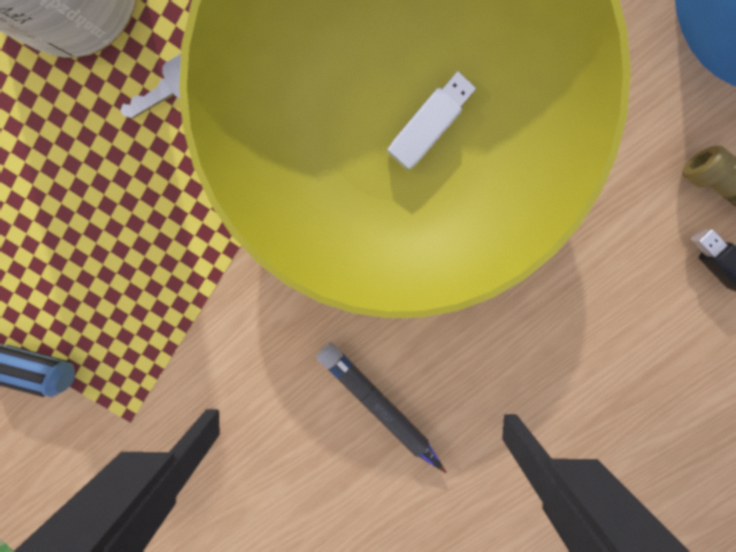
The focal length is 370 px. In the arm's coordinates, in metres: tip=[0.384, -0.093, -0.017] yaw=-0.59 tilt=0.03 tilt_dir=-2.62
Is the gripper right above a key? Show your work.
Key: at (158, 93)
Spot straight below the gripper: (364, 355)
Offset right in the picture ≈ -0.106 m
Offset up in the picture ≈ 0.137 m
Picture right, in the arm's axes = (cos(yaw), sin(yaw)) = (cos(-0.59), sin(-0.59)) = (0.831, -0.556)
Picture up, in the arm's axes = (-sin(yaw), cos(yaw)) = (0.556, 0.831)
Move = offset right × picture right + offset up × picture up = -0.106 × (0.831, -0.556) + 0.137 × (0.556, 0.831) = (-0.012, 0.173) m
Goal = tip + move = (0.384, -0.093) + (-0.012, 0.173) = (0.372, 0.080) m
Distance to move = √((-0.012)² + 0.173²) = 0.173 m
Lined up (within 0.02 m)? 0.173 ≥ 0.02, so no
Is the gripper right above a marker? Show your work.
Marker: at (377, 404)
Spot straight below the gripper: (364, 355)
Offset right in the picture ≈ 0.007 m
Offset up in the picture ≈ -0.023 m
Picture right, in the arm's axes = (cos(yaw), sin(yaw)) = (cos(-0.59), sin(-0.59)) = (0.831, -0.556)
Picture up, in the arm's axes = (-sin(yaw), cos(yaw)) = (0.556, 0.831)
Move = offset right × picture right + offset up × picture up = 0.007 × (0.831, -0.556) + (-0.023) × (0.556, 0.831) = (-0.007, -0.023) m
Goal = tip + move = (0.384, -0.093) + (-0.007, -0.023) = (0.377, -0.116) m
Distance to move = √((-0.007)² + (-0.023)²) = 0.024 m
Lined up (within 0.02 m)? 0.024 ≥ 0.02, so no
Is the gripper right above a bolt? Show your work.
Bolt: at (713, 171)
Spot straight below the gripper: (364, 355)
Offset right in the picture ≈ 0.164 m
Offset up in the picture ≈ 0.102 m
Picture right, in the arm's axes = (cos(yaw), sin(yaw)) = (cos(-0.59), sin(-0.59)) = (0.831, -0.556)
Picture up, in the arm's axes = (-sin(yaw), cos(yaw)) = (0.556, 0.831)
Move = offset right × picture right + offset up × picture up = 0.164 × (0.831, -0.556) + 0.102 × (0.556, 0.831) = (0.193, -0.006) m
Goal = tip + move = (0.384, -0.093) + (0.193, -0.006) = (0.577, -0.099) m
Distance to move = √(0.193² + (-0.006)²) = 0.193 m
Lined up (within 0.02 m)? 0.193 ≥ 0.02, so no
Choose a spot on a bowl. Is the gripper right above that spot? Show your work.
Bowl: at (338, 107)
Spot straight below the gripper: (364, 355)
Offset right in the picture ≈ -0.016 m
Offset up in the picture ≈ 0.131 m
Picture right, in the arm's axes = (cos(yaw), sin(yaw)) = (cos(-0.59), sin(-0.59)) = (0.831, -0.556)
Picture up, in the arm's axes = (-sin(yaw), cos(yaw)) = (0.556, 0.831)
Move = offset right × picture right + offset up × picture up = -0.016 × (0.831, -0.556) + 0.131 × (0.556, 0.831) = (0.060, 0.118) m
Goal = tip + move = (0.384, -0.093) + (0.060, 0.118) = (0.444, 0.025) m
Distance to move = √(0.060² + 0.118²) = 0.132 m
Lined up (within 0.02 m)? 0.132 ≥ 0.02, so no
